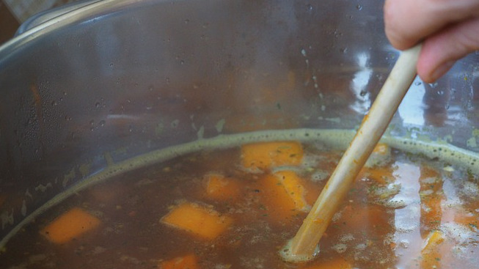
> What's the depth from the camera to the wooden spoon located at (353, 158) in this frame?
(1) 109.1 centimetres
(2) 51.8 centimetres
(2)
